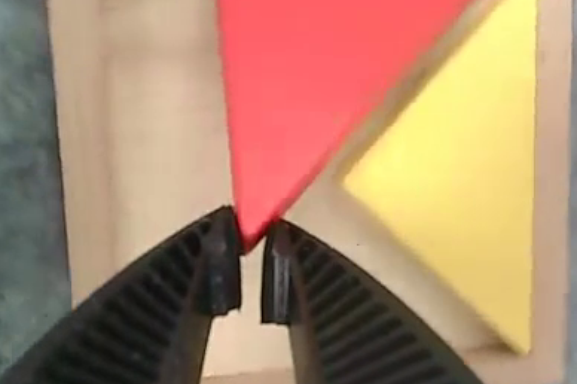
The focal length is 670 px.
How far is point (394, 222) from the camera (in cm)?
16.2
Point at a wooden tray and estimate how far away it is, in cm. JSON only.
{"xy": [142, 112], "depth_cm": 15.7}
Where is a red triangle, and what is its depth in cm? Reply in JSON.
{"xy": [323, 23], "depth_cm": 14.2}
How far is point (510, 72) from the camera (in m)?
0.16
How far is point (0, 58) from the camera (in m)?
0.15
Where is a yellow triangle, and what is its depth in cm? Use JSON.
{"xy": [445, 177], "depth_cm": 16.3}
